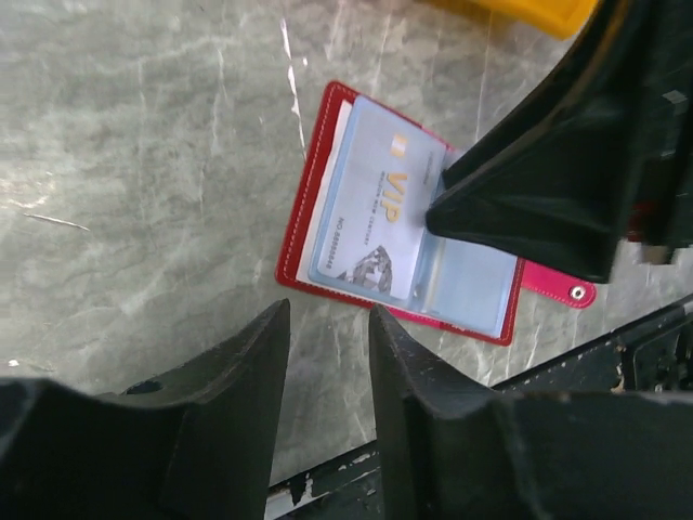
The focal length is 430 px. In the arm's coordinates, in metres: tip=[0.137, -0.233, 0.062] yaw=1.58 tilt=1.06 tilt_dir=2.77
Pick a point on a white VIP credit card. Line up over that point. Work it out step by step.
White VIP credit card: pixel (388, 167)
Going straight down, the gripper lands at: (270, 307)
Offset right in the image ≈ 0.057 m
Offset up in the image ≈ 0.070 m
Image right, in the arm's axes = (cos(yaw), sin(yaw)) = (cos(1.58), sin(1.58)) = (-0.009, 1.000)
Image up, in the arm's axes = (-sin(yaw), cos(yaw)) = (-1.000, -0.009)
Move = offset right × image right + offset up × image up = 0.057 × (-0.009, 1.000) + 0.070 × (-1.000, -0.009) = (-0.071, 0.056) m
New position = tip + move = (0.137, -0.233) + (-0.071, 0.056) = (0.066, -0.177) m
Distance to move = √((-0.071)² + 0.056²) = 0.090 m
Lined up already (within 0.02 m)? 0.090 ≥ 0.02, so no
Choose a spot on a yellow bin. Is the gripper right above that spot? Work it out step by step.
Yellow bin: pixel (559, 18)
Going straight down, the gripper lands at: (270, 307)
Offset right in the image ≈ 0.162 m
Offset up in the image ≈ 0.171 m
Image right, in the arm's axes = (cos(yaw), sin(yaw)) = (cos(1.58), sin(1.58)) = (-0.009, 1.000)
Image up, in the arm's axes = (-sin(yaw), cos(yaw)) = (-1.000, -0.009)
Move = offset right × image right + offset up × image up = 0.162 × (-0.009, 1.000) + 0.171 × (-1.000, -0.009) = (-0.172, 0.160) m
New position = tip + move = (0.137, -0.233) + (-0.172, 0.160) = (-0.035, -0.073) m
Distance to move = √((-0.172)² + 0.160²) = 0.235 m
Lined up (within 0.02 m)? 0.235 ≥ 0.02, so no
